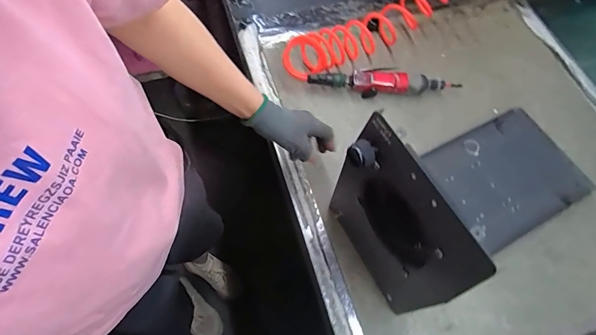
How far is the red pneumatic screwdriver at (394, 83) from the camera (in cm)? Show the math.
Edges: (307, 76), (462, 87)
Physical size parallel to the image plane ~ 30.6 cm
Size in the image = sqrt((462 - 307)**2 + (87 - 76)**2) = 155 px
Focal length ~ 360 px
Depth = focal length * physical size / size in the image = 360 * 30.6 / 155 = 71.1 cm
